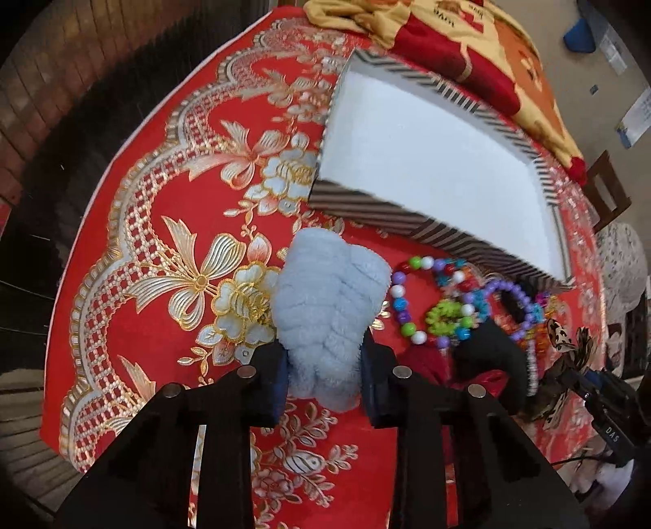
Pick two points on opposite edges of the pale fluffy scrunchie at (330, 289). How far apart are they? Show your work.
Physical size ≈ 4.1 cm
Opposite edges: (270, 303), (365, 329)
Apparent size = √((365 − 270)² + (329 − 303)²) = 98 px
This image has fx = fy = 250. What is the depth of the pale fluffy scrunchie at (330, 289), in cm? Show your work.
Depth = focal length × physical size / apparent size = 250 × 4.1 / 98 = 10.5 cm
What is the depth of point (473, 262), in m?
0.194
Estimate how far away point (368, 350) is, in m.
0.091
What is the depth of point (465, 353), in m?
0.156
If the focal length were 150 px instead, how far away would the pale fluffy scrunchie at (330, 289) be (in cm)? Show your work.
Depth = focal length × physical size / apparent size = 150 × 4.1 / 98 = 6.3 cm
